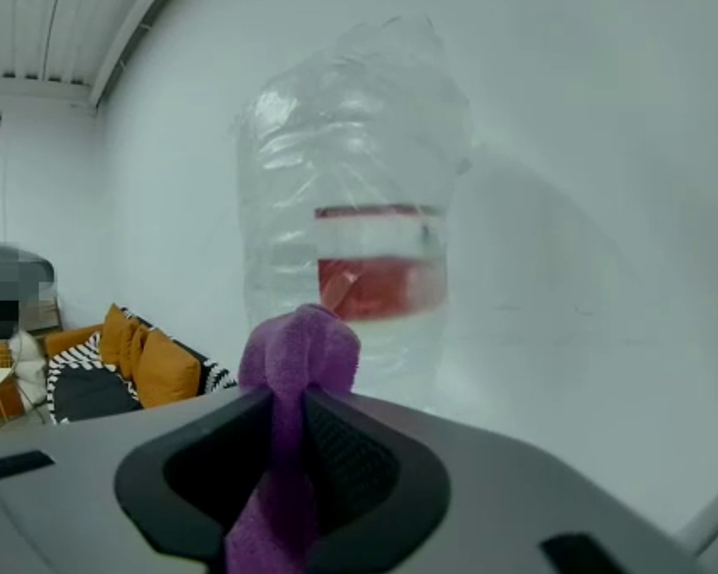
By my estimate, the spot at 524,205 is 411 millimeters from the camera.
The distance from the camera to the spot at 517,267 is 434 millimeters.
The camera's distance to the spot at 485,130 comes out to 409 millimeters.
